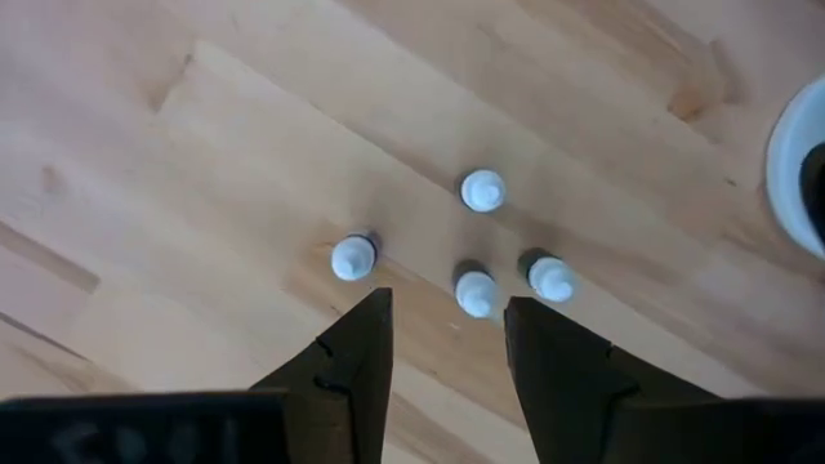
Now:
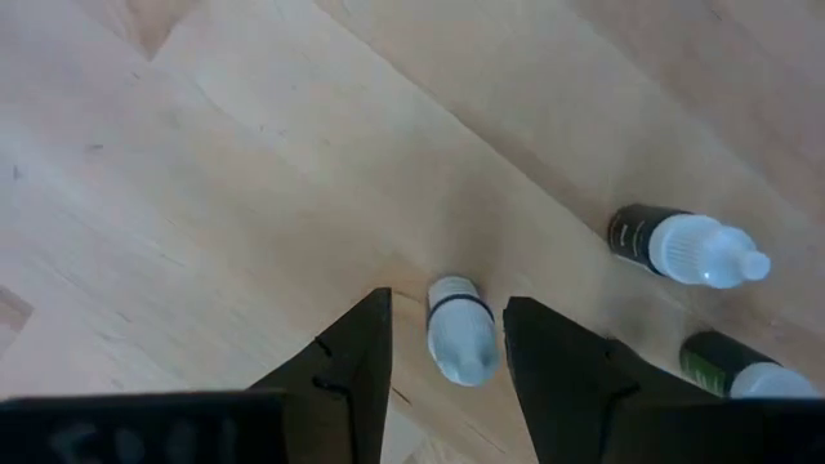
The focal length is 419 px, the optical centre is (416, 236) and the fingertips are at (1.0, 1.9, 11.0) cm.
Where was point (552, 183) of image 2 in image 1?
[417, 164]
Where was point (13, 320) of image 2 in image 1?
[86, 286]
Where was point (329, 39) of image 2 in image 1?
[267, 91]
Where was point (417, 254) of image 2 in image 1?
[336, 218]
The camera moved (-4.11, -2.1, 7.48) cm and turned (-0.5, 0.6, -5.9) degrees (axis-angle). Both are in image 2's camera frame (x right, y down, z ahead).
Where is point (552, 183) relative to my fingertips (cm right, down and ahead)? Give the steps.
Same point in image 1: (417, 164)
Lens distortion: small
Without the rotation = (417, 164) rotated by (0.5, -0.6, 5.9) degrees = (420, 161)
Disparity in x = 420 − 552 = -132 px
Pixels from centre = 420 − 416 = 4 px
Depth = (focal length × move right − pixels from centre × move ahead) / disparity = (419 × (-4.11) − 4 × 7.48) / (-132) = (-1722.09 − 29.92) / (-132) = -1752.01 / (-132) = 13.3 cm
Right of the camera = (x − centre x) × depth / focal length = (552 − 416) × 13.3 / 419 = 4.3 cm
Down from the camera = (y − centre y) × depth / focal length = (183 − 236) × 13.3 / 419 = -1.7 cm
Offset = (right, down, depth) − fingertips = (4.3, -1.7, 13.3) − (1.0, 1.9, 11.0) = (3.3, -3.6, 2.3) cm
If I closed now, would that point be between the fingertips? no
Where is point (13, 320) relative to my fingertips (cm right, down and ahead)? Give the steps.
Same point in image 1: (86, 286)
Lens distortion: small
Without the rotation = (86, 286) rotated by (0.5, -0.6, 5.9) degrees = (76, 248)
Disparity in y = 248 − 320 = -72 px
Pixels from centre = 248 − 236 = 12 px
Depth = (focal length × move down − pixels from centre × move ahead) / disparity = (419 × (-2.1) − 12 × 7.48) / (-72) = (-879.9 − 89.76) / (-72) = -969.66 / (-72) = 13.5 cm
Right of the camera = (x − centre x) × depth / focal length = (13 − 416) × 13.5 / 419 = -13.0 cm
Down from the camera = (y − centre y) × depth / focal length = (320 − 236) × 13.5 / 419 = 2.7 cm
Offset = (right, down, depth) − fingertips = (-13.0, 2.7, 13.5) − (1.0, 1.9, 11.0) = (-14.0, 0.8, 2.5) cm
If I closed now, would that point be between the fingertips? no
